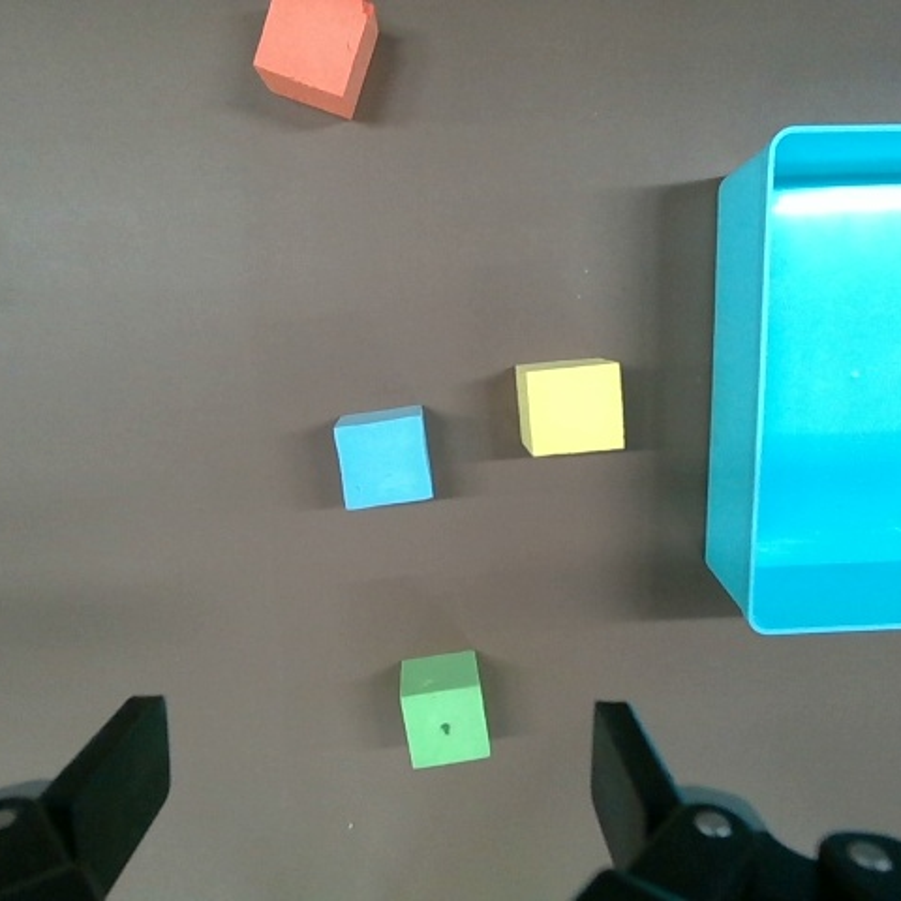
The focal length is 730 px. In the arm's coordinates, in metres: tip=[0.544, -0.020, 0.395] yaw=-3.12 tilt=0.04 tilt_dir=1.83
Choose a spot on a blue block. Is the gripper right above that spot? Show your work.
Blue block: at (381, 445)
Spot straight below the gripper: (408, 464)
Error right in the image ≈ -0.018 m
Error up in the image ≈ 0.013 m
Image right, in the arm's axes = (cos(yaw), sin(yaw)) = (cos(-3.12), sin(-3.12)) = (-1.000, -0.022)
Image up, in the arm's axes = (-sin(yaw), cos(yaw)) = (0.022, -1.000)
Move = error right × image right + error up × image up = -0.018 × (-1.000, -0.022) + 0.013 × (0.022, -1.000) = (0.018, -0.013) m
Goal = tip + move = (0.544, -0.020) + (0.018, -0.013) = (0.562, -0.033) m
Distance to move = √(0.018² + (-0.013)²) = 0.022 m
Lined up (within 0.02 m)? 0.022 ≥ 0.02, so no
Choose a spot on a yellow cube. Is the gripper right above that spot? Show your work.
Yellow cube: at (569, 398)
Spot straight below the gripper: (408, 464)
Error right in the image ≈ 0.109 m
Error up in the image ≈ 0.044 m
Image right, in the arm's axes = (cos(yaw), sin(yaw)) = (cos(-3.12), sin(-3.12)) = (-1.000, -0.022)
Image up, in the arm's axes = (-sin(yaw), cos(yaw)) = (0.022, -1.000)
Move = error right × image right + error up × image up = 0.109 × (-1.000, -0.022) + 0.044 × (0.022, -1.000) = (-0.108, -0.046) m
Goal = tip + move = (0.544, -0.020) + (-0.108, -0.046) = (0.436, -0.066) m
Distance to move = √((-0.108)² + (-0.046)²) = 0.117 m
Lined up (within 0.02 m)? 0.117 ≥ 0.02, so no
